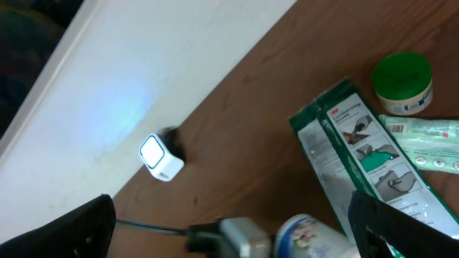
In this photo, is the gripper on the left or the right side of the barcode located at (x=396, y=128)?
left
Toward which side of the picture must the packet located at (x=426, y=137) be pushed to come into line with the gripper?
left
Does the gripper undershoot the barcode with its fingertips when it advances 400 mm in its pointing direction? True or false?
False
